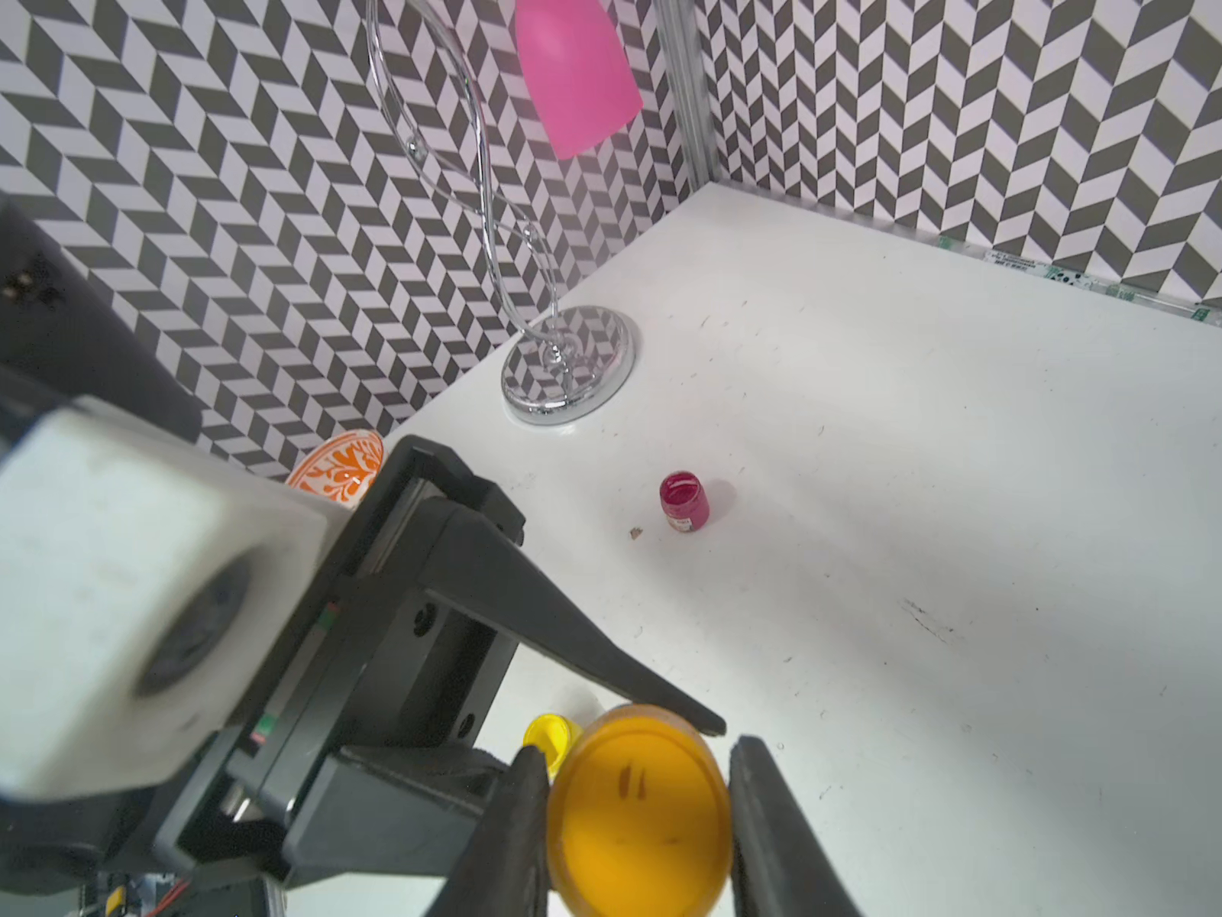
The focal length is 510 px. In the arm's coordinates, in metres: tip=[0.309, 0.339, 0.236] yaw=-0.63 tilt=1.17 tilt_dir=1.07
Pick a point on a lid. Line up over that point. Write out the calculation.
Lid: pixel (638, 834)
Going straight down, the gripper lands at: (637, 775)
Error right in the picture ≈ -0.001 m
Error up in the picture ≈ -0.008 m
Picture right, in the arm's axes = (cos(yaw), sin(yaw)) = (cos(-0.63), sin(-0.63)) = (0.808, -0.589)
Picture up, in the arm's axes = (-sin(yaw), cos(yaw)) = (0.589, 0.808)
Move = error right × picture right + error up × picture up = -0.001 × (0.808, -0.589) + (-0.008) × (0.589, 0.808) = (-0.006, -0.006) m
New position = tip + move = (0.309, 0.339) + (-0.006, -0.006) = (0.303, 0.333) m
Length of the move = √((-0.006)² + (-0.006)²) = 0.008 m
Lined up before the move (within 0.02 m)? 0.008 < 0.02, so yes
